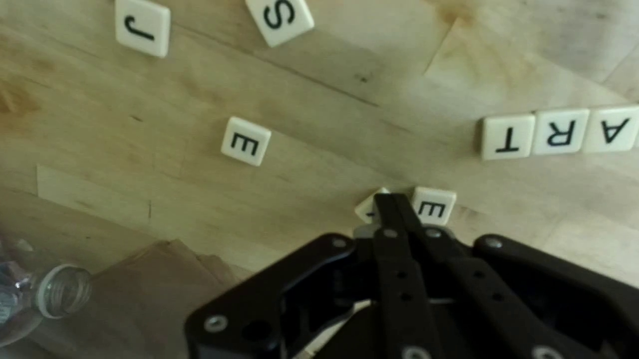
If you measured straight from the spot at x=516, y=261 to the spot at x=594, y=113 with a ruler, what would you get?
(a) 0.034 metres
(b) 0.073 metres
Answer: (b)
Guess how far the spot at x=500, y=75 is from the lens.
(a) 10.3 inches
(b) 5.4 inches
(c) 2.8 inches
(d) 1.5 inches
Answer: (b)
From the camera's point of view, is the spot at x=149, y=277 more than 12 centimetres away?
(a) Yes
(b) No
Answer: (a)
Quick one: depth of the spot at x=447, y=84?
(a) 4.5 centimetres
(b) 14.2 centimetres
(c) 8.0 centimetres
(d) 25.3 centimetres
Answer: (b)
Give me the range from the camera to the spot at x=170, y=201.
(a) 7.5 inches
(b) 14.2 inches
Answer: (a)
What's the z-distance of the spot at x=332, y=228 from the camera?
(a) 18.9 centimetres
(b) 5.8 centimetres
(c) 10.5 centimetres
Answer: (a)
